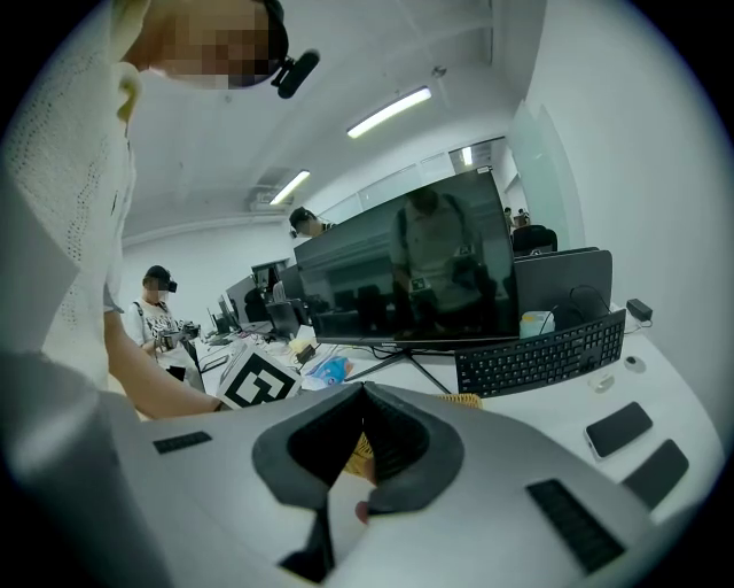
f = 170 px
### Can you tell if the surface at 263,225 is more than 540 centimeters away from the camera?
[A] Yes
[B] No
B

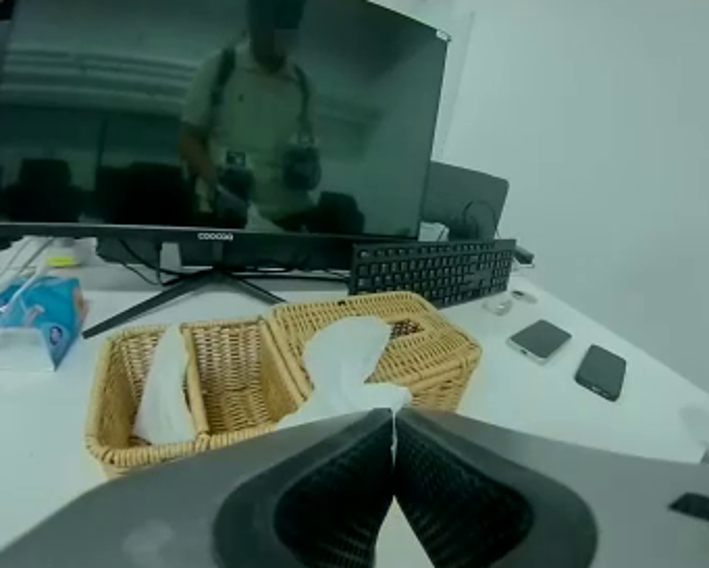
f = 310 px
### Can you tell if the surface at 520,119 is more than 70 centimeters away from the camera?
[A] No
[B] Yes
B

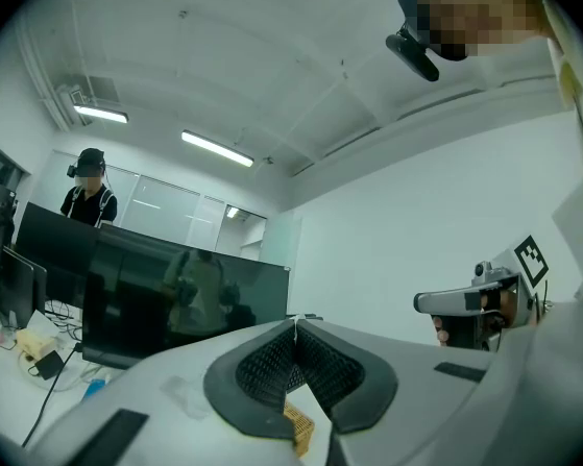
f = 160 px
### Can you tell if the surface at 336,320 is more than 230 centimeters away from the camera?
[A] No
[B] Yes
A

